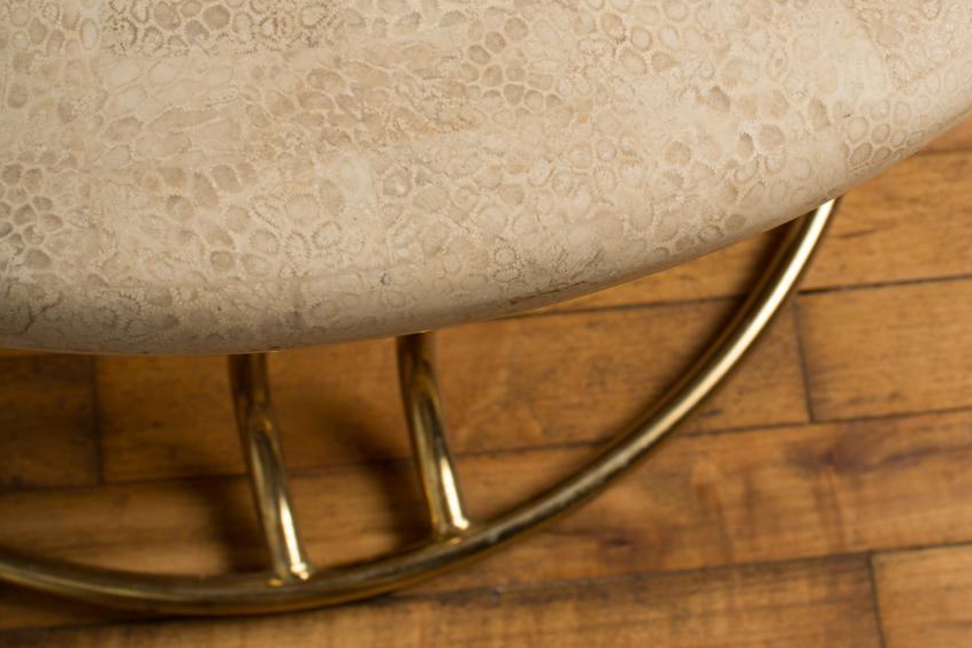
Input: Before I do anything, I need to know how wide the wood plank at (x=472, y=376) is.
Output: I'd put it at 6.2 cm.
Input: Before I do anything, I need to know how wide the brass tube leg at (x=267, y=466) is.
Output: I'd put it at 1.8 cm.
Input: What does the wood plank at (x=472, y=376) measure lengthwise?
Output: around 36.7 cm
